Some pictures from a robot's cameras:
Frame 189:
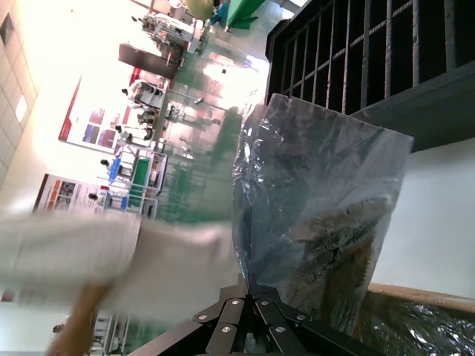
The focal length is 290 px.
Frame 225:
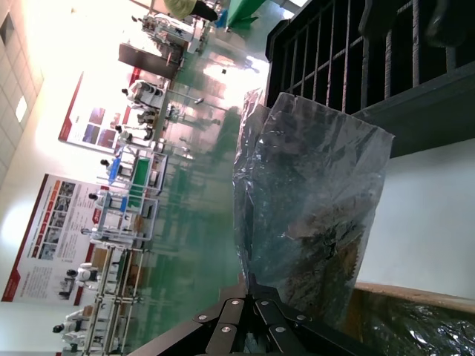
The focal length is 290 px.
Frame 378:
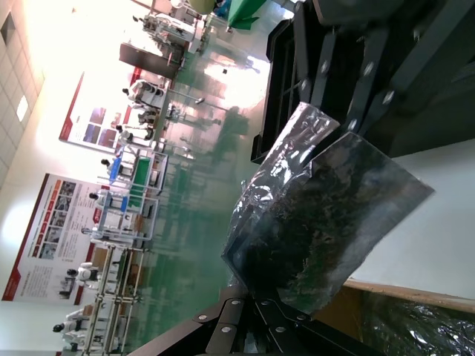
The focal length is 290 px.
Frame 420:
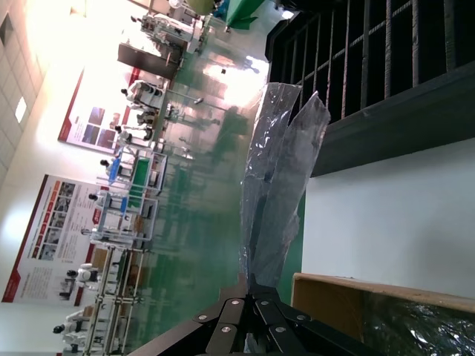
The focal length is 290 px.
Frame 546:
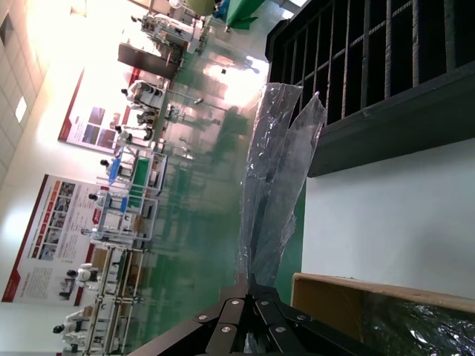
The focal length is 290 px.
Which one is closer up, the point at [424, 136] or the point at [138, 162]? point at [424, 136]
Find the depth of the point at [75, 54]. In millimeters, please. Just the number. 6706
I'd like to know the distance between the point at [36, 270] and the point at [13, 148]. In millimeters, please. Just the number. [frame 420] 2573
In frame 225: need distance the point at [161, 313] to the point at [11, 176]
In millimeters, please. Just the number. 4403
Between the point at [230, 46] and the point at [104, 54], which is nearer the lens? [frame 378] point at [230, 46]
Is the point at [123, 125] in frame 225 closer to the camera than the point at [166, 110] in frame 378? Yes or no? No
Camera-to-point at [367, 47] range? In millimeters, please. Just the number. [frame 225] 436
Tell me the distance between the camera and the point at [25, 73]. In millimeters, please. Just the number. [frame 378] 5636
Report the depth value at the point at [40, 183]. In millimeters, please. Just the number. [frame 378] 6160
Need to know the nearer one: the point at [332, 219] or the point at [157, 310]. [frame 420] point at [332, 219]
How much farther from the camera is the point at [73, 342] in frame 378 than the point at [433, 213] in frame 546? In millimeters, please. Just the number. 5158
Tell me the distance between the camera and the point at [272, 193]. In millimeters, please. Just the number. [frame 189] 170
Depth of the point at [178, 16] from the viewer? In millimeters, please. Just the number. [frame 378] 5652
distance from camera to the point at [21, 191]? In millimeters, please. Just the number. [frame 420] 6019
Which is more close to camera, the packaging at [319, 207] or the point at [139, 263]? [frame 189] packaging at [319, 207]
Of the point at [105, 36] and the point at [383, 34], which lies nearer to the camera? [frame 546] point at [383, 34]
